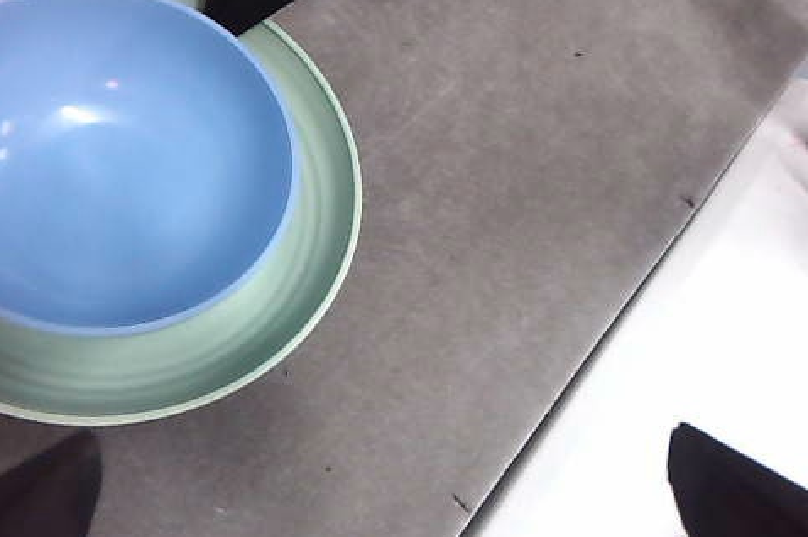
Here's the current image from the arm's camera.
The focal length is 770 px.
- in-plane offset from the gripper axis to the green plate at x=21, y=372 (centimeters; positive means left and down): 14.0, 6.9
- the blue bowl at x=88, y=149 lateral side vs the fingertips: left
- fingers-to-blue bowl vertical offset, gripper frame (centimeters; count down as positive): -0.2
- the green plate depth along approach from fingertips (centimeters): 15.4
